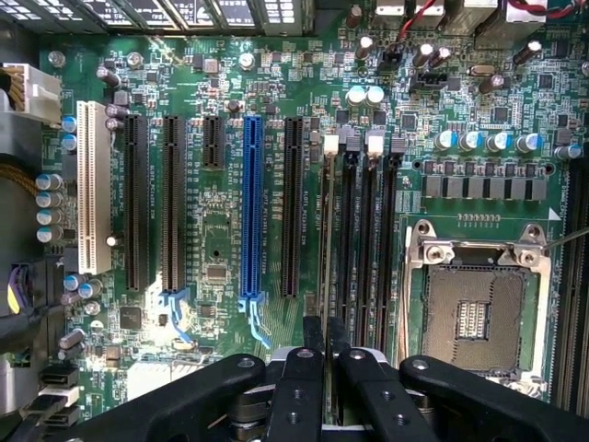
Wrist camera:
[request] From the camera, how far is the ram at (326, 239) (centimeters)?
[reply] about 18.4 cm
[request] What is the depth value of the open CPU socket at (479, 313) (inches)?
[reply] about 7.3 in
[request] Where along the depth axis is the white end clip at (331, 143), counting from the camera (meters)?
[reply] about 0.166 m
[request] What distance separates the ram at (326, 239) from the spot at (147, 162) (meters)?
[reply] about 0.100 m
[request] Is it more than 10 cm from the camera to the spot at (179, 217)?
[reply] yes
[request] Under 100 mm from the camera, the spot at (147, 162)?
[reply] no
